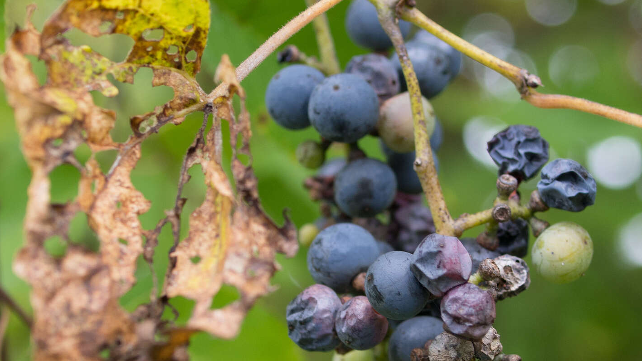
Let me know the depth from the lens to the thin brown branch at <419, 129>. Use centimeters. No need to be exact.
It's about 14 centimeters away.
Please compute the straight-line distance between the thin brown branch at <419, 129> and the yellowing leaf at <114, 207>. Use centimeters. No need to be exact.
I'd say 4 centimeters.
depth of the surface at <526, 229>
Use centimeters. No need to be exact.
I'd estimate 15 centimeters.
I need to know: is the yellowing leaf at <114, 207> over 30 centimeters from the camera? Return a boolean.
False
